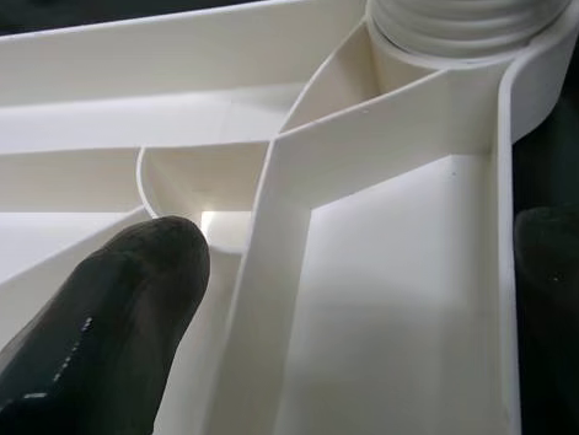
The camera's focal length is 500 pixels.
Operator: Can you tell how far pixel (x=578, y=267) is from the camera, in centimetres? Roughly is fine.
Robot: approximately 7 cm
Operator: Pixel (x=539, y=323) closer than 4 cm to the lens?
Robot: no
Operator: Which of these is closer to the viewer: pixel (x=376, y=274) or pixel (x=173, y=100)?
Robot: pixel (x=376, y=274)
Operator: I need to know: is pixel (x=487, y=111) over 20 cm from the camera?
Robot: no
